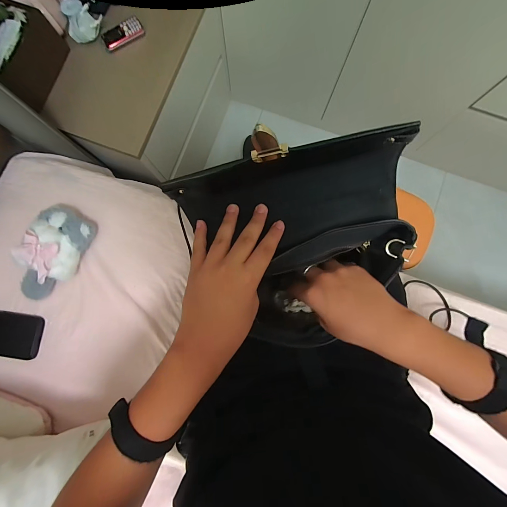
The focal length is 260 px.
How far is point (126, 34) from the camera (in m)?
0.616
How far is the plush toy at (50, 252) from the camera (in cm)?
48.7
